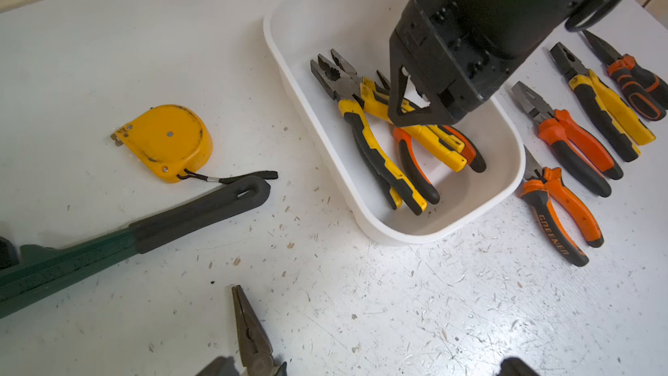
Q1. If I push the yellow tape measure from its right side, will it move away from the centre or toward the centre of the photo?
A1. Away from the centre.

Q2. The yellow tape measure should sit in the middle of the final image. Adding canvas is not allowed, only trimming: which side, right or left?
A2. Right.

